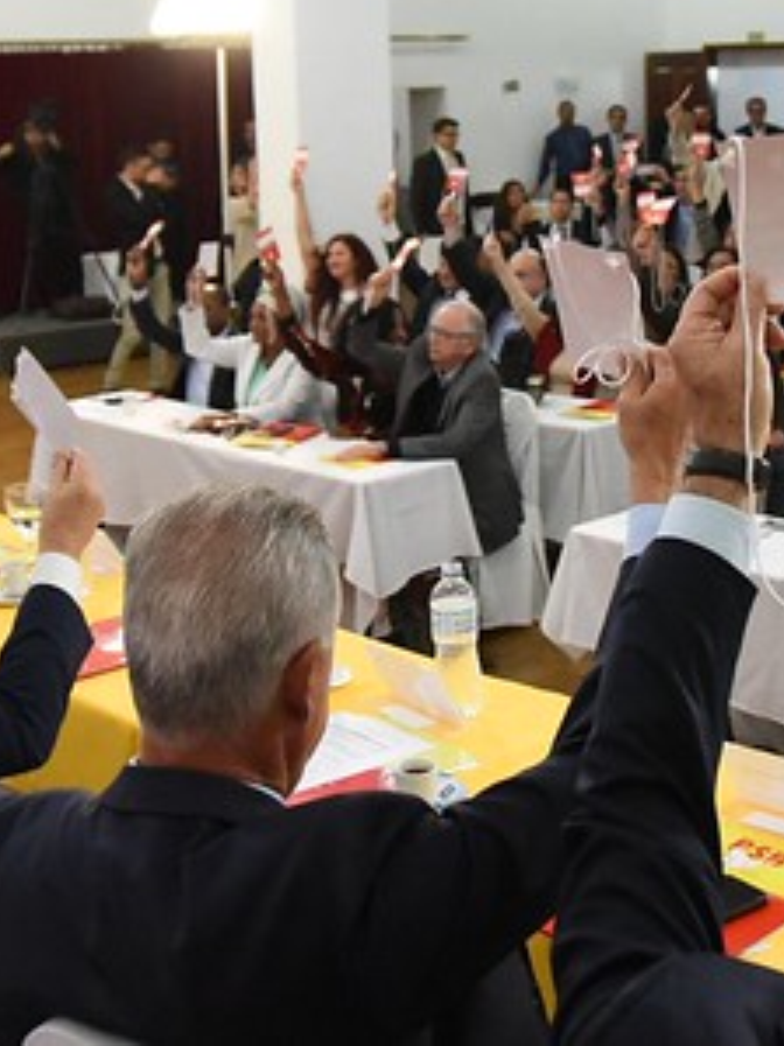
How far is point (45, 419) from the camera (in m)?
3.077
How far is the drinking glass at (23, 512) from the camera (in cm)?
436.3
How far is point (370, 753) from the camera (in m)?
2.849
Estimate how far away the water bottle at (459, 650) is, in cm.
304.1
